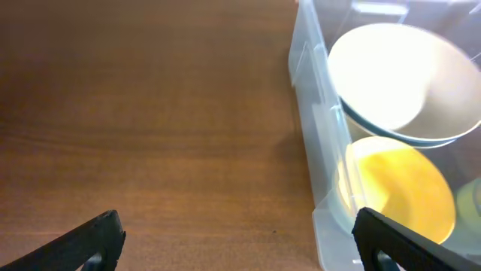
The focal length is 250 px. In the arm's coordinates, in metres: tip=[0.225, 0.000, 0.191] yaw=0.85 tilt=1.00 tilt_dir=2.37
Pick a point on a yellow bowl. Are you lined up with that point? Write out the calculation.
Yellow bowl: pixel (404, 185)
Spot straight below the gripper: (226, 262)
Offset right in the picture ≈ 0.205 m
Offset up in the picture ≈ 0.079 m
Picture right, in the arm's axes = (cos(yaw), sin(yaw)) = (cos(0.85), sin(0.85)) = (0.660, 0.751)
Picture up, in the arm's axes = (-sin(yaw), cos(yaw)) = (-0.751, 0.660)
Move = offset right · picture right + offset up · picture up = 0.205 · (0.660, 0.751) + 0.079 · (-0.751, 0.660) = (0.076, 0.206) m
New position = tip + move = (0.225, 0.000) + (0.076, 0.206) = (0.301, 0.206) m
Distance to move = √(0.076² + 0.206²) = 0.220 m
Lined up (within 0.02 m)? 0.220 ≥ 0.02, so no
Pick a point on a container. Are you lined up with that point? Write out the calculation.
Container: pixel (328, 17)
Spot straight below the gripper: (226, 262)
Offset right in the picture ≈ 0.147 m
Offset up in the picture ≈ 0.341 m
Picture right, in the arm's axes = (cos(yaw), sin(yaw)) = (cos(0.85), sin(0.85)) = (0.660, 0.751)
Picture up, in the arm's axes = (-sin(yaw), cos(yaw)) = (-0.751, 0.660)
Move = offset right · picture right + offset up · picture up = 0.147 · (0.660, 0.751) + 0.341 · (-0.751, 0.660) = (-0.159, 0.335) m
New position = tip + move = (0.225, 0.000) + (-0.159, 0.335) = (0.066, 0.335) m
Distance to move = √((-0.159)² + 0.335²) = 0.371 m
Lined up (within 0.02 m)? 0.371 ≥ 0.02, so no
